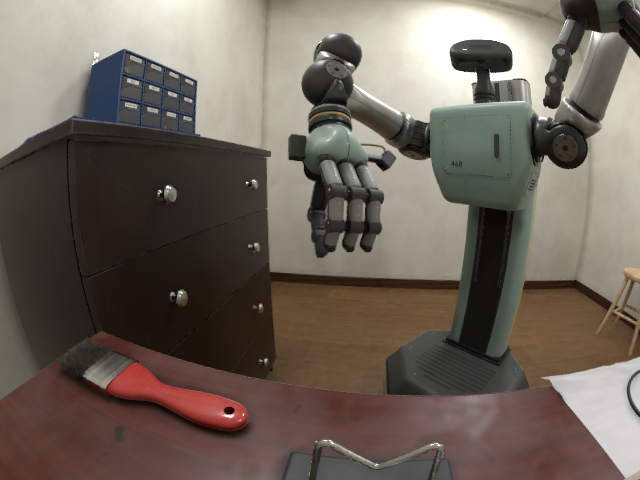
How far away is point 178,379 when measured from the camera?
6.59 inches

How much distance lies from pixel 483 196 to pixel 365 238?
1.660ft

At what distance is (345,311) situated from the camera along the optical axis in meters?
1.802

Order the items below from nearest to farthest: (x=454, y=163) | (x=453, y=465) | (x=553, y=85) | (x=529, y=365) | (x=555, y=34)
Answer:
(x=453, y=465) → (x=553, y=85) → (x=454, y=163) → (x=529, y=365) → (x=555, y=34)

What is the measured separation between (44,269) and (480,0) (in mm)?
2994

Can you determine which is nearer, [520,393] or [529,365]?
[520,393]

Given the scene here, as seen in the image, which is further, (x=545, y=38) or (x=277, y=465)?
(x=545, y=38)

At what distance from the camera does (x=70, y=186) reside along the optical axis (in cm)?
27.2

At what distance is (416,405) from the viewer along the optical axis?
150mm

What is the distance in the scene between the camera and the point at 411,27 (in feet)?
5.564

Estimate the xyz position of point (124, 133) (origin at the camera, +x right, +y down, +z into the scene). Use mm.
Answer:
(-295, -161, 337)

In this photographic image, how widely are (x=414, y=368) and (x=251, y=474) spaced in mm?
868

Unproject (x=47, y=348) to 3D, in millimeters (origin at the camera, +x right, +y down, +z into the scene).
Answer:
(-604, 240, 388)

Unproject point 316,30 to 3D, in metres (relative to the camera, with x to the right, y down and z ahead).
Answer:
(-0.028, -1.654, 1.821)

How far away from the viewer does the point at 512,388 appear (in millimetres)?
665

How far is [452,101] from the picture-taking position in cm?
178.9

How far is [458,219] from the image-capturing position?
197.9 centimetres

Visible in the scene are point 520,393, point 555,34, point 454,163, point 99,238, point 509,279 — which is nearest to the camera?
point 520,393

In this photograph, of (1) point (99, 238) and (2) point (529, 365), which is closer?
(1) point (99, 238)

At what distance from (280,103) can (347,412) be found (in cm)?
221.1

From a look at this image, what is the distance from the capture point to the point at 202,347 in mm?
604

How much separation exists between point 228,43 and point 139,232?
154.8 centimetres

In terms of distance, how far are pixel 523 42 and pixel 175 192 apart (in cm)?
272.4
